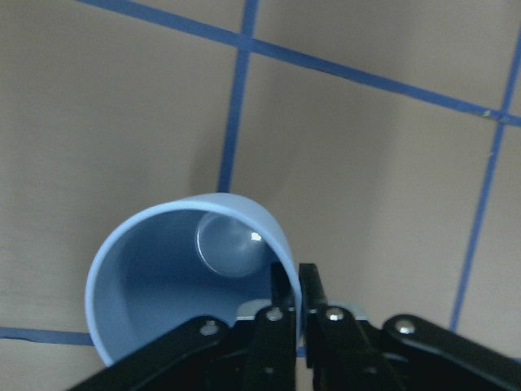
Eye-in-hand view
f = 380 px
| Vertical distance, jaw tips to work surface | 145 mm |
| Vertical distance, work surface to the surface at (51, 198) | 0 mm |
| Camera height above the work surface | 288 mm |
